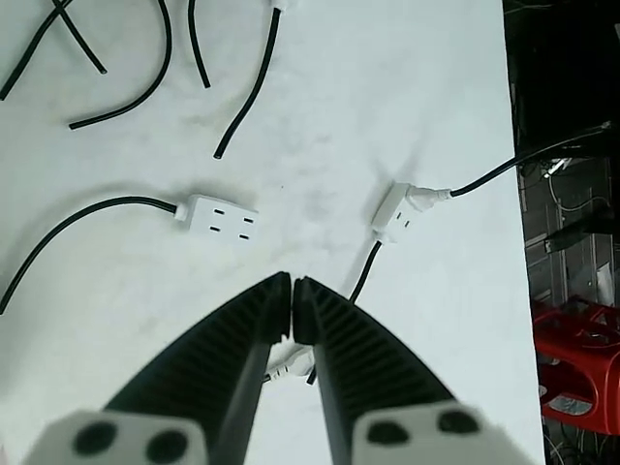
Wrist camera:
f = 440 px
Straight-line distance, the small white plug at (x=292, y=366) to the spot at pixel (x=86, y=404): 14.4 centimeters.
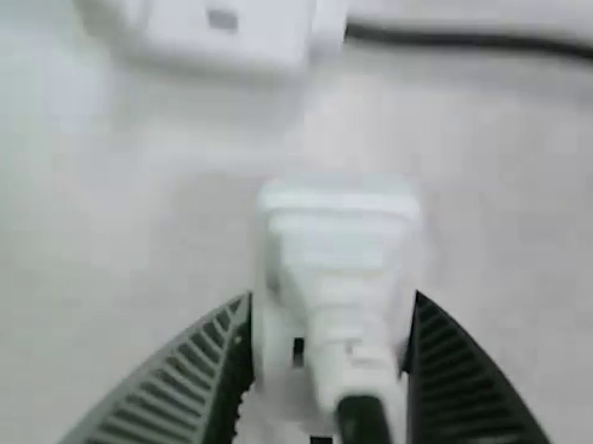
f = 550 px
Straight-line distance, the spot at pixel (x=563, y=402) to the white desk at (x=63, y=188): 12.4 centimeters.
